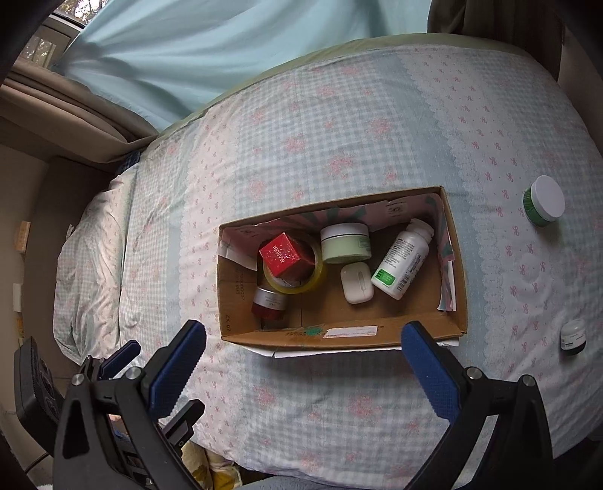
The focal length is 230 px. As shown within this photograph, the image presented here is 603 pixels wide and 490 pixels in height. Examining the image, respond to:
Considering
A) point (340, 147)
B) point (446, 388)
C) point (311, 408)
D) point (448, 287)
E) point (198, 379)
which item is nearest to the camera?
point (446, 388)

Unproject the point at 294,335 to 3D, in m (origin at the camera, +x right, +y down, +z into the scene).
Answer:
(-0.010, 0.101, 0.296)

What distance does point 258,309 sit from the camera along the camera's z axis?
1.115 ft

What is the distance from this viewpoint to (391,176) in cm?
33.4

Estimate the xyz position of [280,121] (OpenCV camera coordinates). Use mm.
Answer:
(-47, -302, 446)

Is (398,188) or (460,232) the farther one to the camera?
(398,188)

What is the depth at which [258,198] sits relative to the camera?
1.426 ft

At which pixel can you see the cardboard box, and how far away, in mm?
(454, 264), 209 mm

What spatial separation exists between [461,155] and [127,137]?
119.5 cm

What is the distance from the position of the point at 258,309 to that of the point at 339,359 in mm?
147

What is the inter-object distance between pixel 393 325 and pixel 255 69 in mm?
964

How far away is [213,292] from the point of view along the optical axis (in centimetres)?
44.6

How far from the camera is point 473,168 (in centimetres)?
27.7

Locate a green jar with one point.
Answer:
(543, 207)

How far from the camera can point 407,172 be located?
32.4 cm

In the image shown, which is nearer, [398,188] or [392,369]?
[392,369]

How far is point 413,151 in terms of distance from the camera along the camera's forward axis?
0.323 m

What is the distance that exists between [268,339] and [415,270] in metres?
0.210

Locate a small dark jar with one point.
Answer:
(573, 336)

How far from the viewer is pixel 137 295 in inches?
23.04
